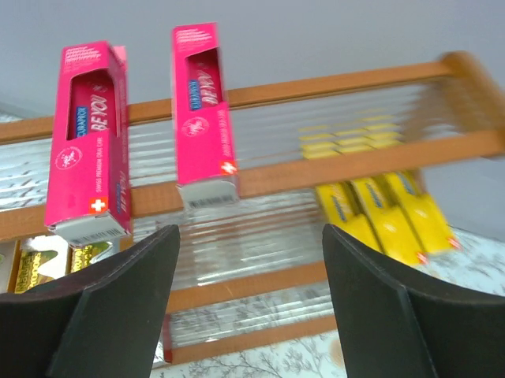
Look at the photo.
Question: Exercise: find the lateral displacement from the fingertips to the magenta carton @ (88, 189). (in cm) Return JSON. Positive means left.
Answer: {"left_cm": 9.1}

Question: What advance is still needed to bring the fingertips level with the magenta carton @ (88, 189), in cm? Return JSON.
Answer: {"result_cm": 3.1}

